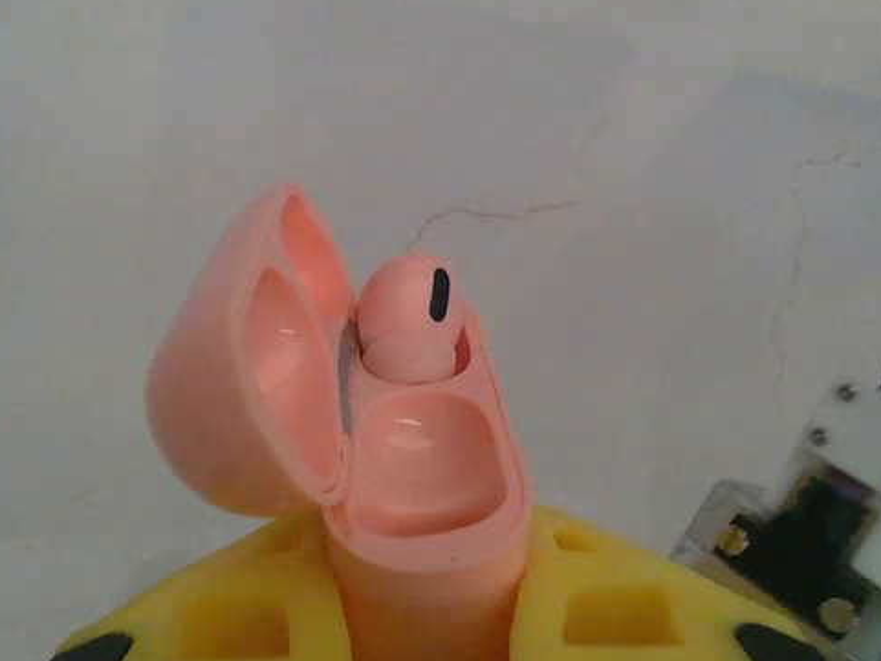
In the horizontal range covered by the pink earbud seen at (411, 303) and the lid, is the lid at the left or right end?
left
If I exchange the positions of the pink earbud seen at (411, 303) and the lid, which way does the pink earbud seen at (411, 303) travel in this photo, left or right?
left
